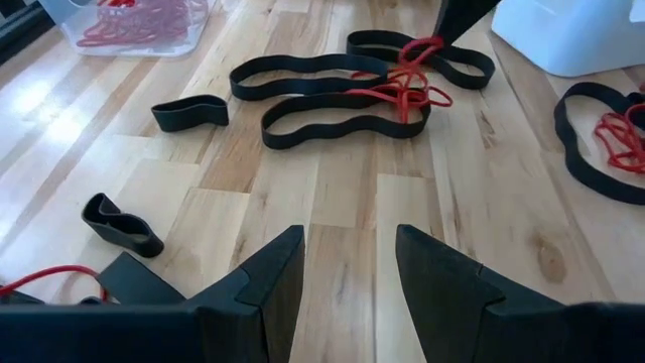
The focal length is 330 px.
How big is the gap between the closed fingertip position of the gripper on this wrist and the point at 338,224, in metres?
0.105

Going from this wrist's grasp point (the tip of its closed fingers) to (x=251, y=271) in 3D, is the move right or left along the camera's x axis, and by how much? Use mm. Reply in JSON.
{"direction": "left", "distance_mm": 26}

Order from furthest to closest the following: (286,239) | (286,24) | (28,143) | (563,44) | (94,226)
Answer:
(286,24), (563,44), (28,143), (94,226), (286,239)

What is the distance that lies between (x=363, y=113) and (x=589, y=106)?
0.712 feet

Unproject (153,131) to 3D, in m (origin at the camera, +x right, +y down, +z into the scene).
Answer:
(-0.139, -0.043, 0.263)

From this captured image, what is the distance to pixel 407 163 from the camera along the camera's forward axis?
9.87 inches

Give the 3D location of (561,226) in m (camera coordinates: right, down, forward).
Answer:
(0.161, 0.029, 0.219)

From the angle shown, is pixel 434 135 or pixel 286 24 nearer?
pixel 434 135

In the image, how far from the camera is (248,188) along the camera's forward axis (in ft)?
0.755

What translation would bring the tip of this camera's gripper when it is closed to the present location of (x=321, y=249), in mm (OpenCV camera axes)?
(-12, 21, 93)

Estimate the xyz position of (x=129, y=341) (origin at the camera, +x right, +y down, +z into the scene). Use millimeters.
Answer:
(-21, 17, 35)

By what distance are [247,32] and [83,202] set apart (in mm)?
251

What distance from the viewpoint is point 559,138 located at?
0.275m

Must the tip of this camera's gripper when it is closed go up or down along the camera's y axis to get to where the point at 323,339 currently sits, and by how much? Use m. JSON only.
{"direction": "down", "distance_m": 0.062}

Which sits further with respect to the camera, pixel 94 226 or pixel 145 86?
pixel 145 86

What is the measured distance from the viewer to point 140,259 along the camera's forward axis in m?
0.193

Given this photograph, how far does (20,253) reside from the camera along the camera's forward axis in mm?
193

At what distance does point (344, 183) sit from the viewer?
0.777ft

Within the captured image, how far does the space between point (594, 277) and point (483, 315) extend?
0.195m

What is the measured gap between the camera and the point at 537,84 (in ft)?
1.071

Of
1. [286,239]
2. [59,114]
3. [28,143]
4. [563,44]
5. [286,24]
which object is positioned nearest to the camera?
[286,239]

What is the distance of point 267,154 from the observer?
0.826 feet

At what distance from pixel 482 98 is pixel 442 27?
0.129 meters

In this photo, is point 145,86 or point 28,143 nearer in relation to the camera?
point 28,143

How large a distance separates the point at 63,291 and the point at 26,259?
0.036 metres

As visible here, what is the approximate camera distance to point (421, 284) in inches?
3.33

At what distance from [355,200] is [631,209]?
197 millimetres
